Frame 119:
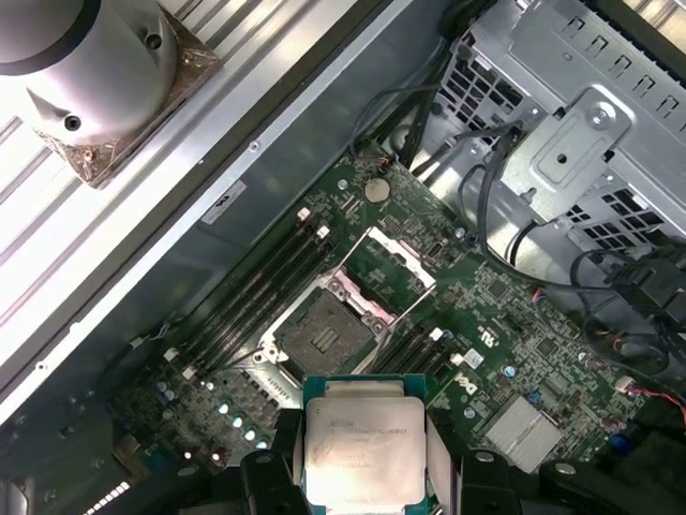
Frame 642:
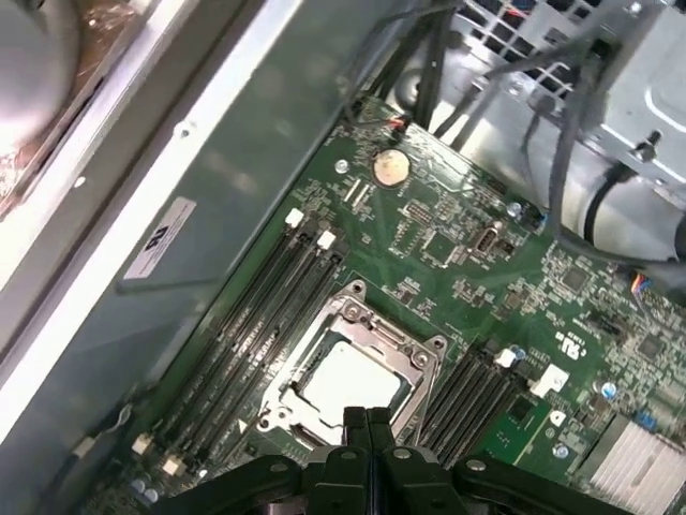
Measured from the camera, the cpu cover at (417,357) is 235mm away.
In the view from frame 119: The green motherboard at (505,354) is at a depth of 331mm.
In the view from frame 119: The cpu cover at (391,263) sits 338mm from the camera.
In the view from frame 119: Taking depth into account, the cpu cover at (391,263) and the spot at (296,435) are 219mm apart.
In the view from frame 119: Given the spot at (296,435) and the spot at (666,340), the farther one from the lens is the spot at (666,340).
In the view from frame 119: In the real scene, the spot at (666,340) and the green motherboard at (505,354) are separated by 104mm, point to point.
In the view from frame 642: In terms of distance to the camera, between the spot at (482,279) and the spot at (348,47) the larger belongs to the spot at (482,279).
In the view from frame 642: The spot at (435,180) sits 242mm from the camera.
